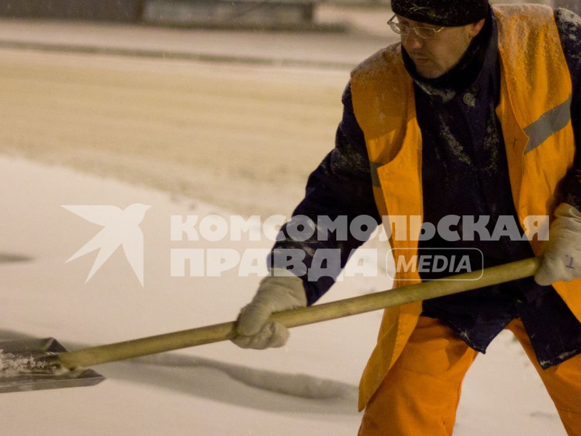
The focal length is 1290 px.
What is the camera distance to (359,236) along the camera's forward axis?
3.07 meters

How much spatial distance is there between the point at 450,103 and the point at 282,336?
2.11ft

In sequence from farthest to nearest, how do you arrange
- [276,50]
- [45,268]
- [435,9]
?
1. [276,50]
2. [45,268]
3. [435,9]

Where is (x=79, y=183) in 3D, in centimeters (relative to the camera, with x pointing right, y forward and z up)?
(-128, 784, 21)

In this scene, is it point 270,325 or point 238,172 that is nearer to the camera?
point 270,325

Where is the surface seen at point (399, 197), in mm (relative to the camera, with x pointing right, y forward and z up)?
(239, 2828, 44)

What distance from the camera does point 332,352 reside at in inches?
193

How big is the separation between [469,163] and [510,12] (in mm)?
344

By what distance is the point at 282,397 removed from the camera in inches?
178

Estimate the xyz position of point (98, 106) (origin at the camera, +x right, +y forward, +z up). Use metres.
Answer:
(-1.91, 12.82, 1.11)

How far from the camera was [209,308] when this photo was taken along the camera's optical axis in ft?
17.7

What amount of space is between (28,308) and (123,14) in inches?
852

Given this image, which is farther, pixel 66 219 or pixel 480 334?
pixel 66 219

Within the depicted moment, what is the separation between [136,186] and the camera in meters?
8.26

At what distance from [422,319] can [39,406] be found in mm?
1789

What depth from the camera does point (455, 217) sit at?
290 cm

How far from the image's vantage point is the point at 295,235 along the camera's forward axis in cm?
302

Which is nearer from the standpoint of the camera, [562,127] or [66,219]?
[562,127]

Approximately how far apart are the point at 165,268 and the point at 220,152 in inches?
170

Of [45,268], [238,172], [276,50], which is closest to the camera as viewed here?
[45,268]

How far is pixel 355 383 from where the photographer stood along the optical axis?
4.52m

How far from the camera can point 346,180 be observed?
300cm

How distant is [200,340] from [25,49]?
668 inches
